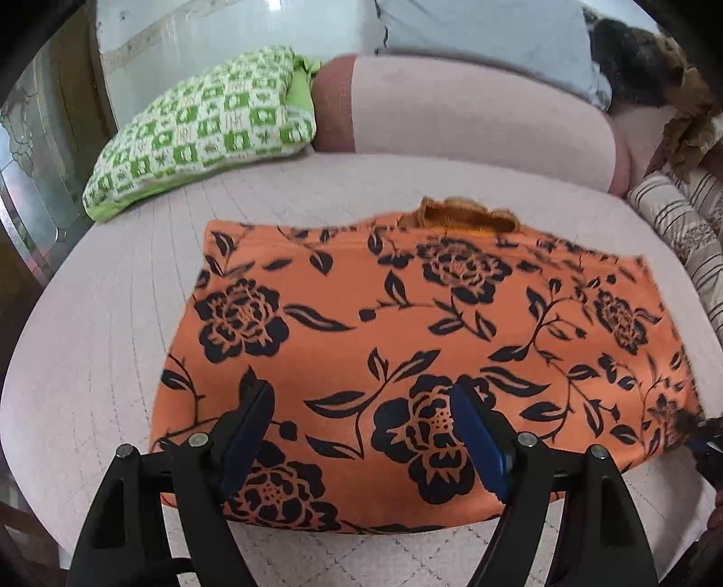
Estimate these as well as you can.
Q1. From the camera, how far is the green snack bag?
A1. not in this picture

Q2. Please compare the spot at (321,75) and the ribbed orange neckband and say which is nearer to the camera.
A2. the ribbed orange neckband

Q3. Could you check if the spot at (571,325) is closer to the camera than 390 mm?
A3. yes

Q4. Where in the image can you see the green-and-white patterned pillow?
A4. (203,131)

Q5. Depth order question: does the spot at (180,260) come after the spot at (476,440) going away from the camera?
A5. yes

